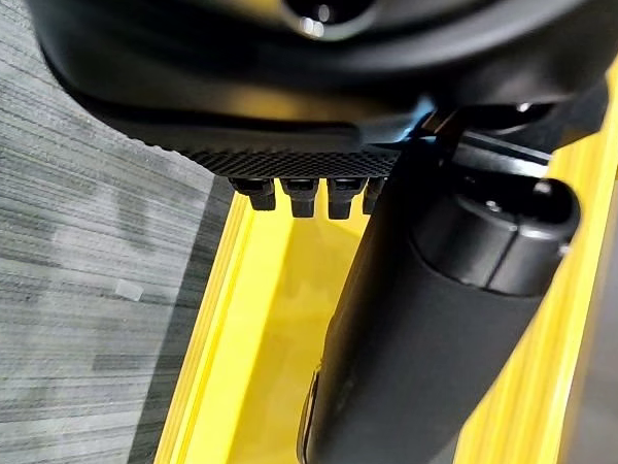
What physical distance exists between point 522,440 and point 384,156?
231 millimetres

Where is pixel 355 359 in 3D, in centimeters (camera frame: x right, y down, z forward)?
(1.3, 3.5, 8.4)

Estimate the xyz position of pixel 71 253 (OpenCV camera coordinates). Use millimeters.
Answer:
(-353, 32, 485)

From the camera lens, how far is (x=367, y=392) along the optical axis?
8.5 cm

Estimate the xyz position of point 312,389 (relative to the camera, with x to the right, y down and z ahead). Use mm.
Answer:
(1, 60, 119)

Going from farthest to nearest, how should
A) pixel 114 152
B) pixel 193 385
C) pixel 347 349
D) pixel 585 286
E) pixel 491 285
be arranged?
1. pixel 114 152
2. pixel 193 385
3. pixel 585 286
4. pixel 347 349
5. pixel 491 285

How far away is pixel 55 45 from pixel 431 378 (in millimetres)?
98

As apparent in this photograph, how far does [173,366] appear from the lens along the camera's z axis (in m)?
0.60

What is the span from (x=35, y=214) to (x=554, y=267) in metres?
0.58

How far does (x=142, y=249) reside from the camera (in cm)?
54.5

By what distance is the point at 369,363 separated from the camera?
81 millimetres

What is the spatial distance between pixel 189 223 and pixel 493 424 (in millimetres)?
535

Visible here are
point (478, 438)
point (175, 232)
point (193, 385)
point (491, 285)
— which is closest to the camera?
point (491, 285)

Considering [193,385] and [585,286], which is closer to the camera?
[585,286]

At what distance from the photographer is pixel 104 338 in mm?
525

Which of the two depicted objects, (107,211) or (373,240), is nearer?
(373,240)

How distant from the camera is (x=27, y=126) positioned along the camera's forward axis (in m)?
0.44

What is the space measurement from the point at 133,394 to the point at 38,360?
0.519ft

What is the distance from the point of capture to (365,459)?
0.10m

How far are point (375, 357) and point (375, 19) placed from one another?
0.07 meters

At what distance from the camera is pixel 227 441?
1.608 ft

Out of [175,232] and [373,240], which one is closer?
[373,240]

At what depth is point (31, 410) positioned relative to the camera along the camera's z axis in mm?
471
